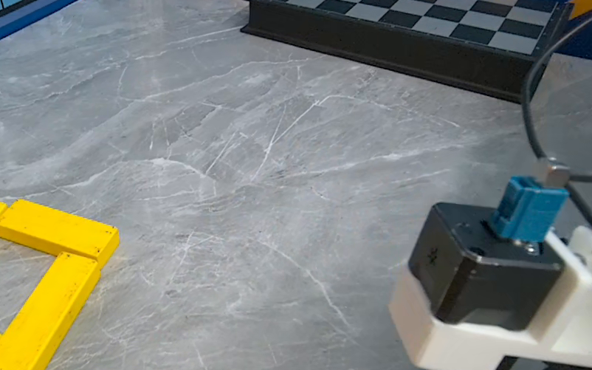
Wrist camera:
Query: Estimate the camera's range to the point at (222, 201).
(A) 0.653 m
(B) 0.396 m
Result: B
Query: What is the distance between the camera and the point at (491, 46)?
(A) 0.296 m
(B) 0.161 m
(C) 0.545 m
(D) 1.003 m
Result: C
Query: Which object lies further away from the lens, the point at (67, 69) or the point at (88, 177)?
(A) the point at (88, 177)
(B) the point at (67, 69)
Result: B
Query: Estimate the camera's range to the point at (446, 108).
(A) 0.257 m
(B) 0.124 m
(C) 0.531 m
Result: C
